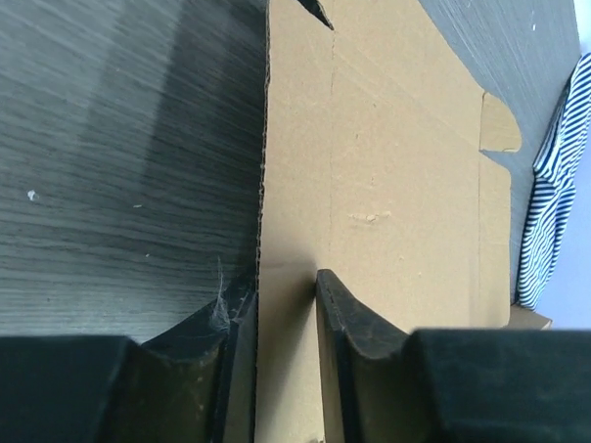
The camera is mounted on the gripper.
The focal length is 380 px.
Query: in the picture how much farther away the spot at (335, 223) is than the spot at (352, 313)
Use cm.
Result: 9.5
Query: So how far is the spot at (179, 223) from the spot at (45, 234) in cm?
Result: 5.2
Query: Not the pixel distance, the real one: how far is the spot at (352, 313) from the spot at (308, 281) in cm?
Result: 7.1
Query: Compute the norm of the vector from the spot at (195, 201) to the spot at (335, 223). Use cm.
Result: 6.8
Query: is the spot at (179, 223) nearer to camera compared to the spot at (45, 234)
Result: No
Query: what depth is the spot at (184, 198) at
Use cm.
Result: 16.7
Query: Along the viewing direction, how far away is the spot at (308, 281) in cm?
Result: 16.6
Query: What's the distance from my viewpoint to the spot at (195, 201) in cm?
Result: 17.1
